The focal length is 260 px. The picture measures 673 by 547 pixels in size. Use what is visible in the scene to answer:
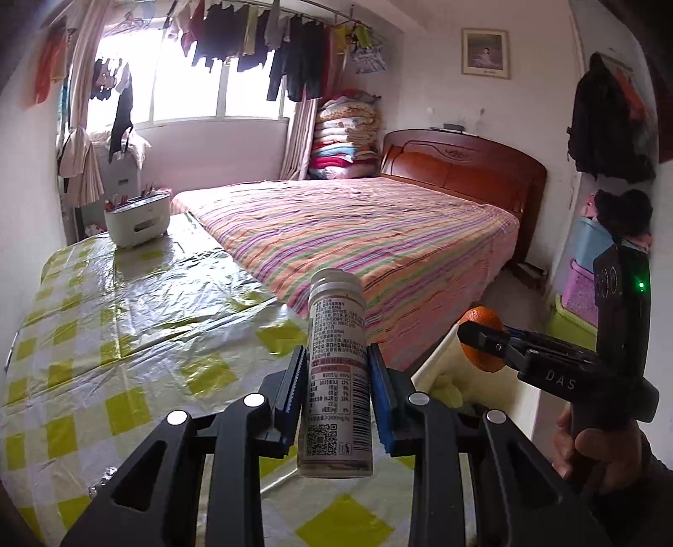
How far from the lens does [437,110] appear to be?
75.79 inches

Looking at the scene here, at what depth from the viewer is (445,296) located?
0.768 m

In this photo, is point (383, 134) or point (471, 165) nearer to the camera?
point (471, 165)

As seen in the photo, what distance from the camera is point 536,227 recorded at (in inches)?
64.64

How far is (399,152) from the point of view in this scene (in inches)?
91.63

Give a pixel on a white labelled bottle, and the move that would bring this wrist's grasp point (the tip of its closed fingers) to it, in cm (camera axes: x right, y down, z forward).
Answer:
(337, 379), offset (0.0, 0.1, -3.6)

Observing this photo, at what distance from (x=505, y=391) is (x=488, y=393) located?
3.4 cm

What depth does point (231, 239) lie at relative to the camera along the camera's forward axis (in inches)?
26.13

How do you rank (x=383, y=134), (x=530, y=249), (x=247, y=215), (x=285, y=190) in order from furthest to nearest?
(x=383, y=134) > (x=530, y=249) > (x=285, y=190) > (x=247, y=215)

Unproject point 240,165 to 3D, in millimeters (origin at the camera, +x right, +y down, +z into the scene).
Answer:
(-1054, -1308, 2469)

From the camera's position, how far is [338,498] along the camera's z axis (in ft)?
0.510

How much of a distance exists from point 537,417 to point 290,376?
0.301 metres

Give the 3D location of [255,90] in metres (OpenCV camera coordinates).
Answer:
(-0.899, -2.162, 2.149)

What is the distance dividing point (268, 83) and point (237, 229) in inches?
89.95

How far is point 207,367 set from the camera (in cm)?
26.6

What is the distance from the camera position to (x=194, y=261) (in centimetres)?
49.9

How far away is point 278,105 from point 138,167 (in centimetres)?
182.1

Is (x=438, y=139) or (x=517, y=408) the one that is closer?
(x=517, y=408)
